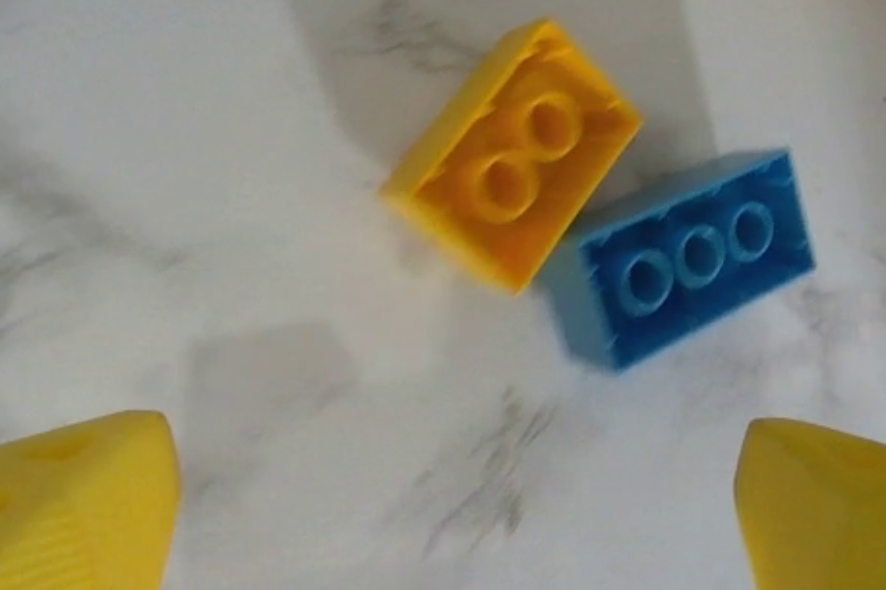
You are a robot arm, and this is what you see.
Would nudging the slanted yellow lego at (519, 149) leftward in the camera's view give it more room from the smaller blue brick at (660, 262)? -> Yes
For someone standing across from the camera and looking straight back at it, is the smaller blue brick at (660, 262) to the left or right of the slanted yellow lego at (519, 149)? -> Left
